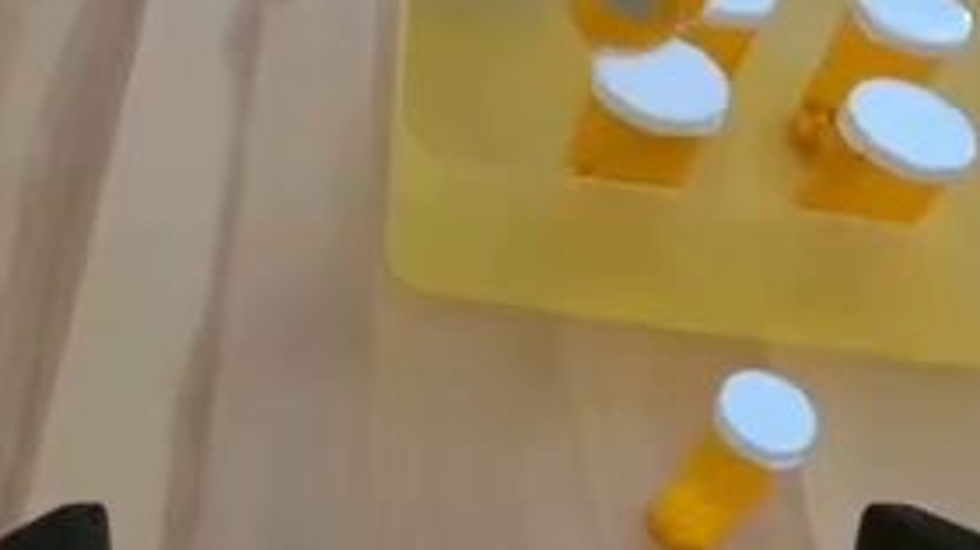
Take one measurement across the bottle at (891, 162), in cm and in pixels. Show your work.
True span ≈ 3.9 cm
Edges: (837, 132), (944, 191)
Apparent span = √((944 − 837)² + (191 − 132)²) = 122 px
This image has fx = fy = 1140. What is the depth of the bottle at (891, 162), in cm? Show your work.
Distance = focal length × true span / apparent span = 1140 × 3.9 / 122 = 36.4 cm
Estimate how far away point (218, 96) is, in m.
0.432
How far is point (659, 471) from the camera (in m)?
0.355
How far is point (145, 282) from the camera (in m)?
0.369
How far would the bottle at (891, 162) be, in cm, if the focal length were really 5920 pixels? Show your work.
Distance = focal length × true span / apparent span = 5920 × 3.9 / 122 = 189.2 cm
